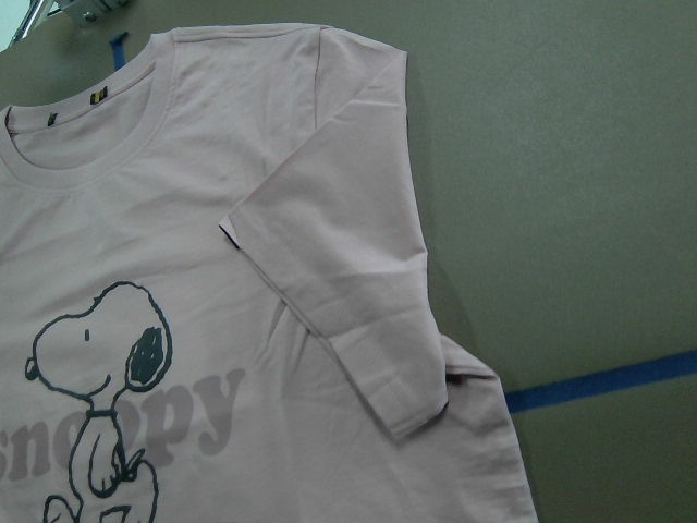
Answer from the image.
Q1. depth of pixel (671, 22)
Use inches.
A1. 10.7

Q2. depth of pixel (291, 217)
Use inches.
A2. 12.3

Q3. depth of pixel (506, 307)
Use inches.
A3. 10.2

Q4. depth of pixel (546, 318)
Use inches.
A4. 9.9

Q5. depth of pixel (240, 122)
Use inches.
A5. 13.8

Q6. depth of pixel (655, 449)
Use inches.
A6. 8.8

